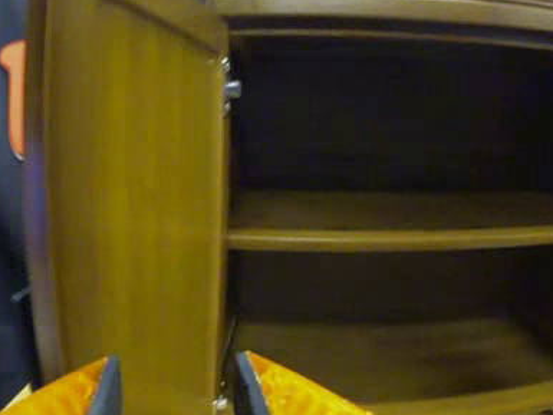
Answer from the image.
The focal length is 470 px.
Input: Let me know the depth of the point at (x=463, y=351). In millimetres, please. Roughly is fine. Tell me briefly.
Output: 663 mm or so.
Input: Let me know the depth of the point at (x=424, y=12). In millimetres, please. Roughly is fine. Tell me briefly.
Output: 351 mm or so.
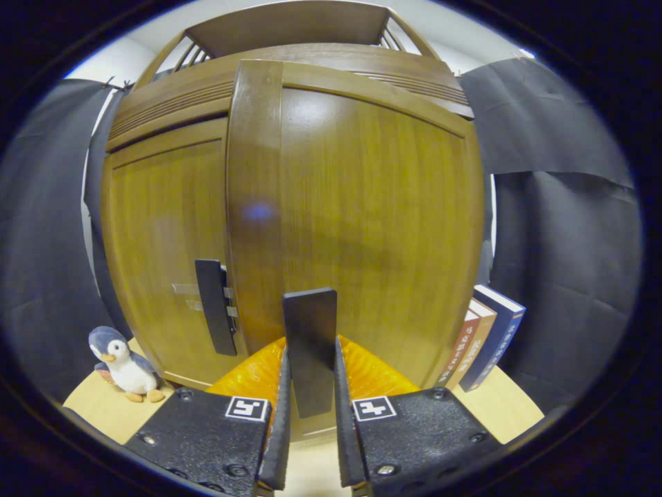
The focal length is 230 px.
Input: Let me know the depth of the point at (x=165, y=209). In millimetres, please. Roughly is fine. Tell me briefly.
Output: 208 mm or so.
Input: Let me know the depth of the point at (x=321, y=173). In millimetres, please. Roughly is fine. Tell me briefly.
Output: 137 mm or so.
